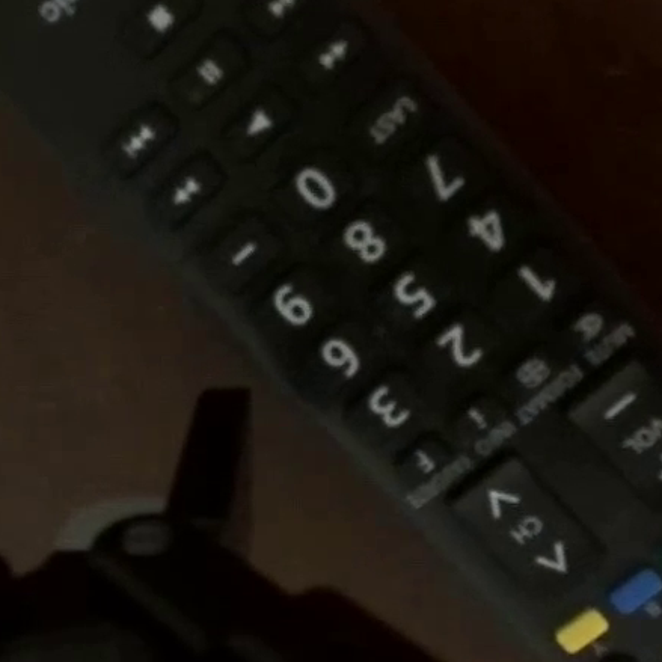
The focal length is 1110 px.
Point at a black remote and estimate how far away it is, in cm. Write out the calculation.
Position in the image: (177, 32)
Opposite edges: (333, 432), (571, 223)
Size in pixels = √((571 - 333)² + (432 - 223)²) = 317 px
Real size ≈ 4.7 cm
Depth = focal length × real size / size in pixels = 1110 × 4.7 / 317 = 16.5 cm
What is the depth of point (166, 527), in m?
0.118
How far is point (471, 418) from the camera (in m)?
0.165
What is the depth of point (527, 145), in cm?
18.3
